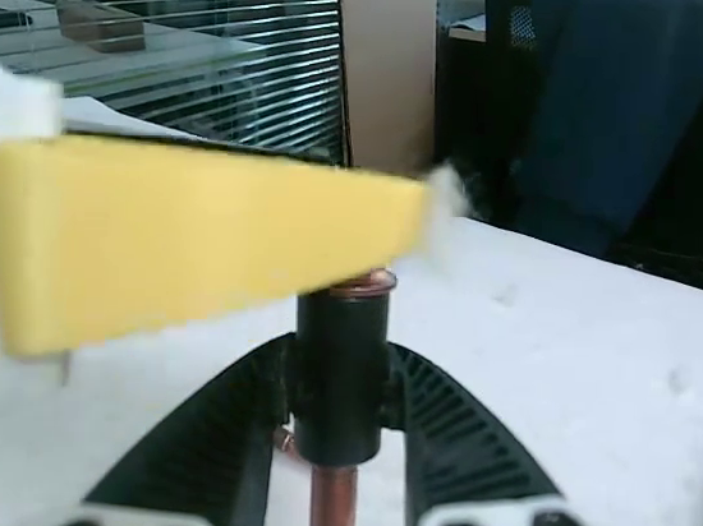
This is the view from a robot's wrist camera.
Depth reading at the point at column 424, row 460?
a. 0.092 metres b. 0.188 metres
a. 0.092 metres
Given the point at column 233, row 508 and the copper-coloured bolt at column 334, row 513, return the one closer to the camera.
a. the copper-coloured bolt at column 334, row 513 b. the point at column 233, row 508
b. the point at column 233, row 508
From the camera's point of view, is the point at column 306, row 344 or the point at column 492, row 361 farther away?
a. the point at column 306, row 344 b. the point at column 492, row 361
b. the point at column 492, row 361
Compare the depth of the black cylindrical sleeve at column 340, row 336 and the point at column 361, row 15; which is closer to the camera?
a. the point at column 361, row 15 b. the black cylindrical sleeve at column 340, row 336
b. the black cylindrical sleeve at column 340, row 336
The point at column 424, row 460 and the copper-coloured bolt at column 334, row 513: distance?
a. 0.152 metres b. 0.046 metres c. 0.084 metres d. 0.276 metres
b. 0.046 metres
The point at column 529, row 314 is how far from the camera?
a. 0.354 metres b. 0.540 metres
a. 0.354 metres
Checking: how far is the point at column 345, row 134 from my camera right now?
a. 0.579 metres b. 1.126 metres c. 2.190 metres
b. 1.126 metres
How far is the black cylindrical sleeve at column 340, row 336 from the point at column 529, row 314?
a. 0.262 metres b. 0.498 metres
a. 0.262 metres
